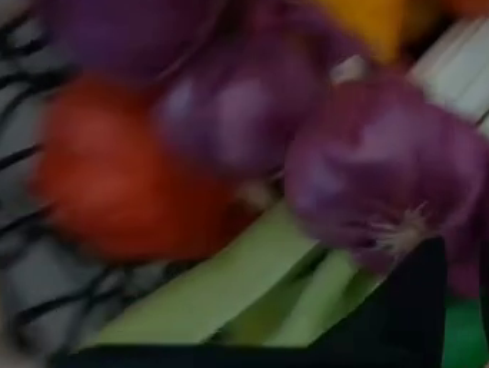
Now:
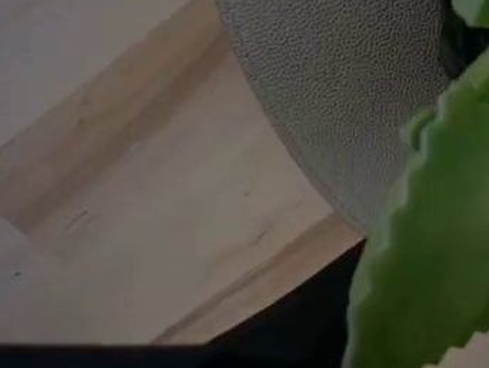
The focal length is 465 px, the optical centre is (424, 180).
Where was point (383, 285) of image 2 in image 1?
moved
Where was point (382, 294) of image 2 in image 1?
moved
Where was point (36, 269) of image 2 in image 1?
out of view
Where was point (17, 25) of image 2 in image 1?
out of view
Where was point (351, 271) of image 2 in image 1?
on the gripper
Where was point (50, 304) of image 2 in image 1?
out of view
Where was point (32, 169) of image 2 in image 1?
out of view
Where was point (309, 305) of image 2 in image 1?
on the gripper
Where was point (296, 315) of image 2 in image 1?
on the gripper
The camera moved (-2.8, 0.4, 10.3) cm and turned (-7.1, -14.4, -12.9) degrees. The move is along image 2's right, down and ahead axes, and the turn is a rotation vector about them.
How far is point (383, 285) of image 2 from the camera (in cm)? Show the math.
Same point in image 1: it moved, so can't triangulate
Estimated depth ≈ 6.6 cm
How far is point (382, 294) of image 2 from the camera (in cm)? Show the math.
Same point in image 1: it moved, so can't triangulate
Estimated depth ≈ 6.6 cm
